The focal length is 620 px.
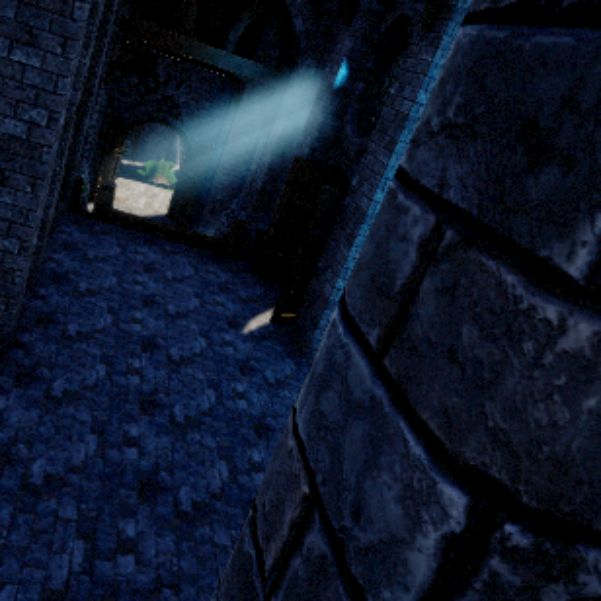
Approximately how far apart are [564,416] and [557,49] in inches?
13.4

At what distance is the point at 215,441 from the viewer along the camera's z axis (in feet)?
24.4

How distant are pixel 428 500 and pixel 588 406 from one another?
0.59 feet

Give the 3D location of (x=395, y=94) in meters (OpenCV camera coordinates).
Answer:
(1.37, -3.11, 9.65)

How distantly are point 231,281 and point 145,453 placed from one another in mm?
6185

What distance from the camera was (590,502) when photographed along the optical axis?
0.59m

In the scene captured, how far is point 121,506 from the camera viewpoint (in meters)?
5.87

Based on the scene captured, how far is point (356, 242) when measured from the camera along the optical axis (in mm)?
9763

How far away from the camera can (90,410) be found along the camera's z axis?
6.99 metres

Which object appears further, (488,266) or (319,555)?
(319,555)

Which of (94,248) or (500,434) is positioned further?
(94,248)

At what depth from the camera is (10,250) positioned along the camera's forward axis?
6728 mm

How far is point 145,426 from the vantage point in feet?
23.4

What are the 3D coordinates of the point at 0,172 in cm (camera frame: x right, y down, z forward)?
(-324, -138, 636)

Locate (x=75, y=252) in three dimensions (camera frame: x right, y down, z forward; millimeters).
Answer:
(-4120, -869, 10886)

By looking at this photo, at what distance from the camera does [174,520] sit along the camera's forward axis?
236 inches

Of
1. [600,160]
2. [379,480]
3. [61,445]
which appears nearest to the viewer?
[600,160]

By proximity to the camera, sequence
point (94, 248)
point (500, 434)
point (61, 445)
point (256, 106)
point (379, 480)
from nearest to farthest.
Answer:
point (500, 434) < point (379, 480) < point (61, 445) < point (94, 248) < point (256, 106)

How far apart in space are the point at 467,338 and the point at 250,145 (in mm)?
21955

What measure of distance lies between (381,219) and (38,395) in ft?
22.5

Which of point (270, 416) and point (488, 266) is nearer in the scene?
point (488, 266)

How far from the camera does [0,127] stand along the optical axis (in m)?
6.17

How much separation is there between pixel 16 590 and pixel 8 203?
3945mm
